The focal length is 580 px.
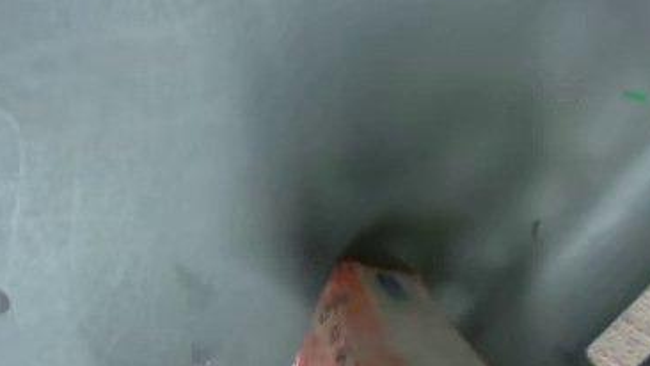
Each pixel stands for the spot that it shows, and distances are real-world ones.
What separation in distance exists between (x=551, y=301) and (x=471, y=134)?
0.161 feet

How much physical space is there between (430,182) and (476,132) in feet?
0.05

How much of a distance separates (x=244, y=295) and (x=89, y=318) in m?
0.04

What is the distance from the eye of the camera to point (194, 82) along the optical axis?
121 millimetres

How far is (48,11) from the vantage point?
0.12 meters

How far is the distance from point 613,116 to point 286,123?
74 mm

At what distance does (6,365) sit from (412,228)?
0.10 metres

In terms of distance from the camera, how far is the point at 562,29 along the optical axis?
122 millimetres

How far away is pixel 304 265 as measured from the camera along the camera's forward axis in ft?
0.44

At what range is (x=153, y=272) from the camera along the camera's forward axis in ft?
0.43

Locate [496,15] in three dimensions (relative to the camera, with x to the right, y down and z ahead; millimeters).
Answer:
(36, -34, 120)

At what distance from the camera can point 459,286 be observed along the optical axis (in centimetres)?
13.9

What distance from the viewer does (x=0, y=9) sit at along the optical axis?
0.375 feet

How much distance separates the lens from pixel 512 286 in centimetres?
14.0

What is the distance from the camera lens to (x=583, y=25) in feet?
0.40

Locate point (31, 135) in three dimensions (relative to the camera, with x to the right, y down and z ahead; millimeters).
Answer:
(-59, -9, 122)

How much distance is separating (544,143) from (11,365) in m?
0.14

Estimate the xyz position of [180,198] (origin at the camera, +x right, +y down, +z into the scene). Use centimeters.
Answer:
(-3.1, 0.4, 12.8)
